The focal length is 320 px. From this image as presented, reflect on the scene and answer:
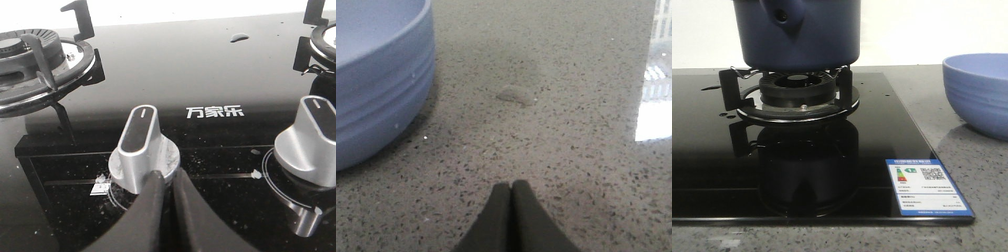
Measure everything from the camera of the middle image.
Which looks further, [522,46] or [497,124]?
[522,46]

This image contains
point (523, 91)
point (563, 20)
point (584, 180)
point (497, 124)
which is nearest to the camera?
point (584, 180)

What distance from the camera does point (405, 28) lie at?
0.156 metres

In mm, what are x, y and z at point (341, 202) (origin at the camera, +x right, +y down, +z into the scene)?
(-83, 39, 172)

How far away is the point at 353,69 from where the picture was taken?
0.451 ft

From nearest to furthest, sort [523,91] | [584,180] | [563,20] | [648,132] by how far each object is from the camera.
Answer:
1. [584,180]
2. [648,132]
3. [523,91]
4. [563,20]

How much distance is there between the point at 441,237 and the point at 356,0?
0.624 ft

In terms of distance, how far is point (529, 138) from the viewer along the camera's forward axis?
191 mm

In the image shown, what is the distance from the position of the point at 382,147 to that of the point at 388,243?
5.6 cm

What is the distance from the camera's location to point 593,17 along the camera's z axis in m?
0.322

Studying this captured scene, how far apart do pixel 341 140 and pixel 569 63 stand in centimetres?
17.1

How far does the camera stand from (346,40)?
0.861 feet

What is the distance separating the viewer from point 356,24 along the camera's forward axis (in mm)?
252

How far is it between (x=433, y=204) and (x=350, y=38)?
169 mm

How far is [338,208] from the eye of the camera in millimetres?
168

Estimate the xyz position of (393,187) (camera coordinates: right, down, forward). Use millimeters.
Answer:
(-58, 32, 175)

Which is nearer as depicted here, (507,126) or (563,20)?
(507,126)

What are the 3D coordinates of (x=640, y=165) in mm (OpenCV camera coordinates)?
(70, 20, 165)

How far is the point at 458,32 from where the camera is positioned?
0.331 meters

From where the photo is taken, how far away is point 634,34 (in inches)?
11.06

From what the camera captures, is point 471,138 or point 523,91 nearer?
point 471,138

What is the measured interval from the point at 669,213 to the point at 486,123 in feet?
0.370

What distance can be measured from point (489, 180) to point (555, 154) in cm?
3.9
